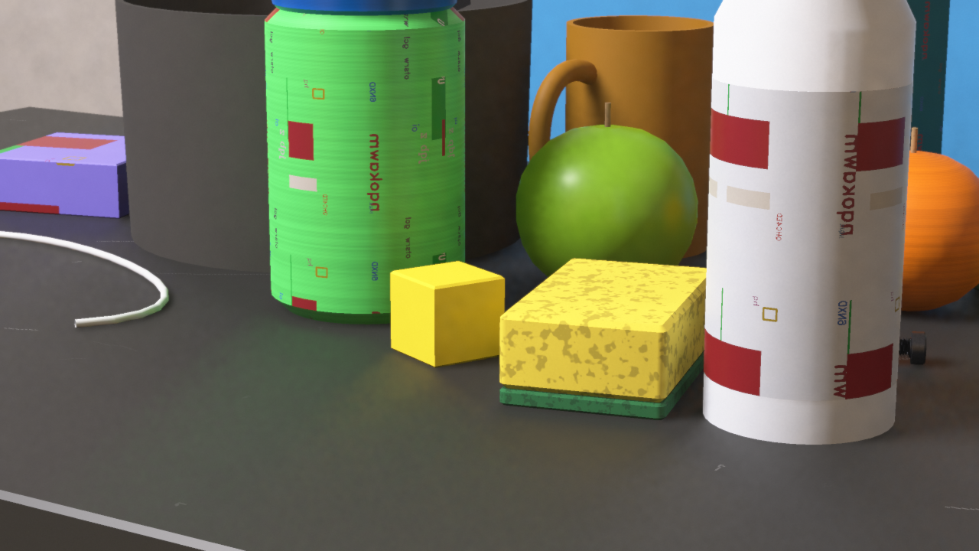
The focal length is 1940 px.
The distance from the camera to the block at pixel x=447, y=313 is 71.9 centimetres.
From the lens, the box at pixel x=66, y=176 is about 98.6 centimetres away.
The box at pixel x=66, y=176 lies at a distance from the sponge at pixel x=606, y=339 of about 42.0 centimetres.
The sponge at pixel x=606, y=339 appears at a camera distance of 65.9 centimetres.
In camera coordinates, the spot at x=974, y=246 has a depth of 77.7 centimetres.
